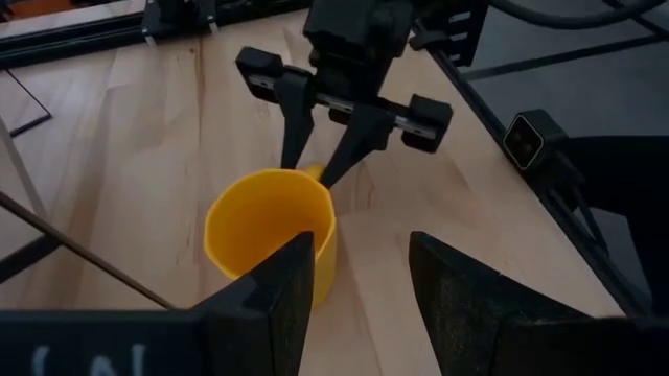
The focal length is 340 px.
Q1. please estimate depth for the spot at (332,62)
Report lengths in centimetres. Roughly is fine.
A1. 27 centimetres

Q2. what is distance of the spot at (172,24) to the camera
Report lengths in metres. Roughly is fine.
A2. 0.56 metres

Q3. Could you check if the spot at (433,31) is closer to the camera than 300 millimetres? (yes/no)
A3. no

